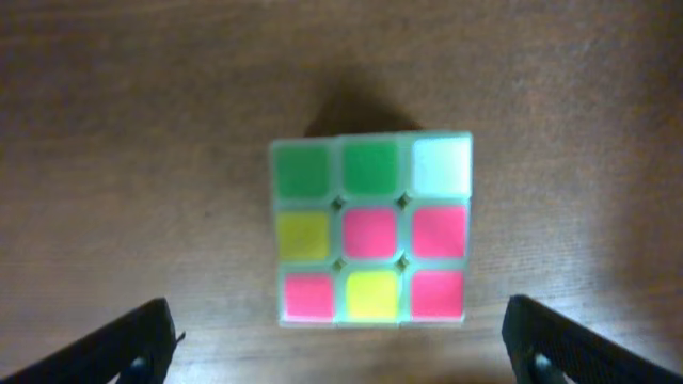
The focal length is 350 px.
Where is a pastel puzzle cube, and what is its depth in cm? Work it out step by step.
Pixel: (374, 190)
Edges: (276, 233), (469, 227)
Size in pixels = sqrt((469 - 276)^2 + (233 - 227)^2) = 193 px
True size ≈ 5.5 cm
Depth = focal length * true size / size in pixels = 350 * 5.5 / 193 = 10.0 cm
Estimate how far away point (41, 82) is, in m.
0.161
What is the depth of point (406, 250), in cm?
9.8
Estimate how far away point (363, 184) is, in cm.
9.7
